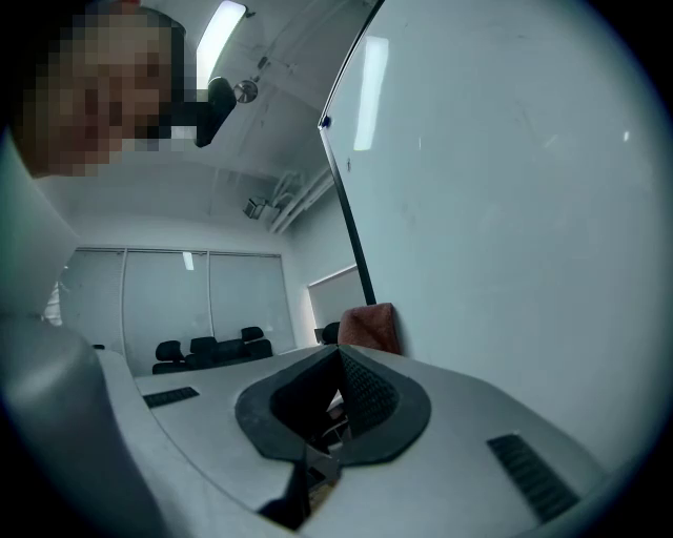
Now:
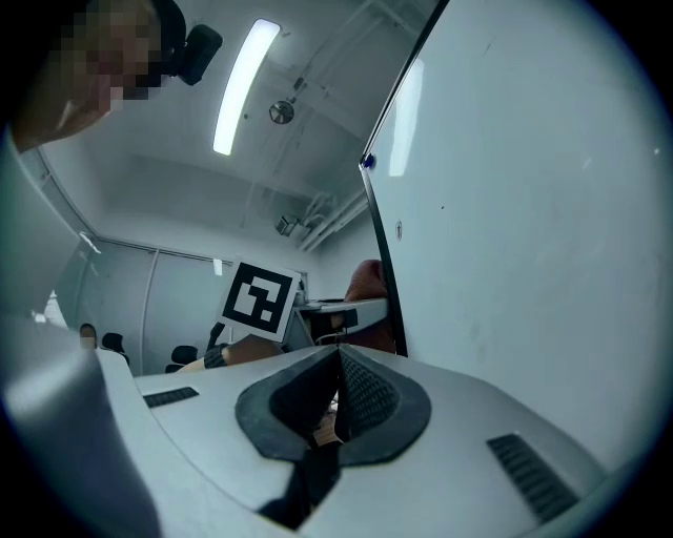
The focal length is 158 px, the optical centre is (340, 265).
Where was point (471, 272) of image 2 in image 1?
[396, 169]
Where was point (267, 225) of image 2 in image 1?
[235, 209]
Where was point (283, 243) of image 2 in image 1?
[253, 226]
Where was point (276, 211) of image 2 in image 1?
[242, 194]
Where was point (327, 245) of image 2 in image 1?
[298, 224]
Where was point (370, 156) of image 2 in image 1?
[326, 117]
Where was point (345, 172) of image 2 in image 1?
[311, 149]
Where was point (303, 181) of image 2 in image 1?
[269, 161]
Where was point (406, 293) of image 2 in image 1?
[357, 211]
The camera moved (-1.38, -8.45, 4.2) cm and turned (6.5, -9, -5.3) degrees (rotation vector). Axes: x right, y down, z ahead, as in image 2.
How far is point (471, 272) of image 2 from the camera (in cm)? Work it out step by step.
Match in image 1: (396, 169)
Lens distortion: too large to triangulate
Estimated depth ≈ 10.6 cm
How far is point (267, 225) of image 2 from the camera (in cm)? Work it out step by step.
Match in image 1: (235, 209)
Lens distortion: too large to triangulate
Estimated depth ≈ 256.1 cm
